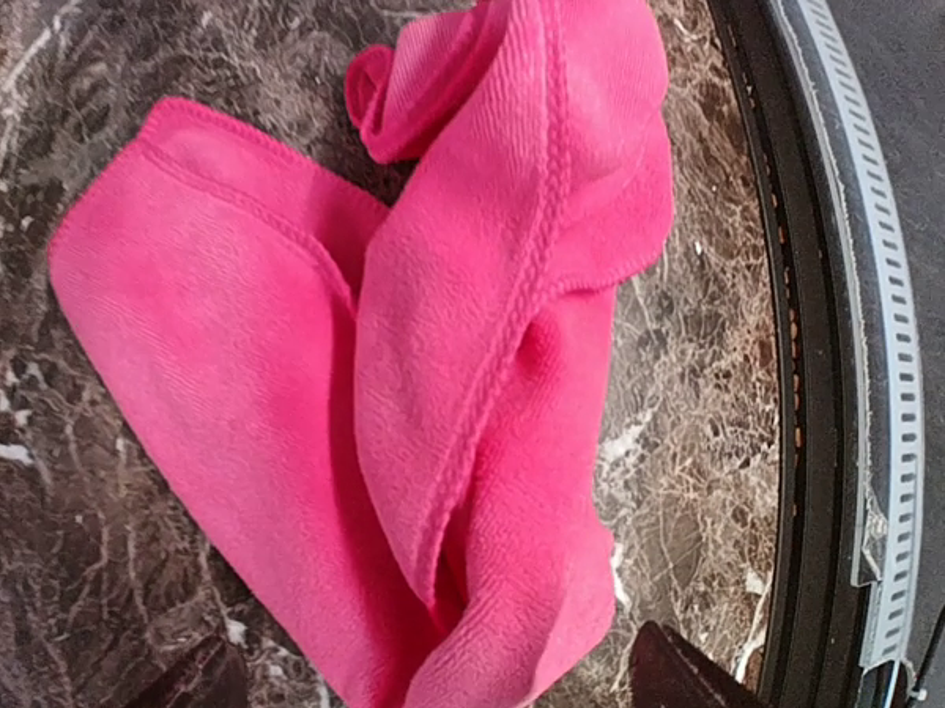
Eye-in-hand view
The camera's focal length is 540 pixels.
finger alignment to the pink towel at (363, 384) - Left 0.02 meters; up 0.03 meters
end effector advance needed to reach the pink towel at (363, 384) - 0.06 meters
